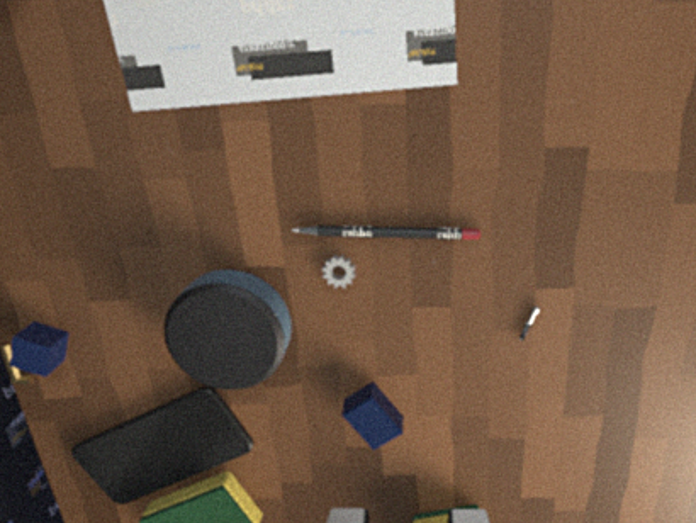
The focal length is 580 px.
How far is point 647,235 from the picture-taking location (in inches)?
15.33

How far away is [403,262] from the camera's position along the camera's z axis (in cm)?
41.5

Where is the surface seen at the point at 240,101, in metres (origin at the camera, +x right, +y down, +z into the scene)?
(-0.067, -0.101, 0.390)

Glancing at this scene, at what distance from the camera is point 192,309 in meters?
0.41

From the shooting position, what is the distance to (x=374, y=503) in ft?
1.62

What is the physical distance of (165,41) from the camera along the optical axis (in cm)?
38.2

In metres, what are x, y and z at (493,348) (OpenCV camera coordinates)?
(0.113, 0.068, 0.431)

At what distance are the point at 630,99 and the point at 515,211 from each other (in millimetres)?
99

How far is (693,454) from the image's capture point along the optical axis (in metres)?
0.45

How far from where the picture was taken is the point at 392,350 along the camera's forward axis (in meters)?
0.44

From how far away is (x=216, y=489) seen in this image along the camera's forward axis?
1.556ft
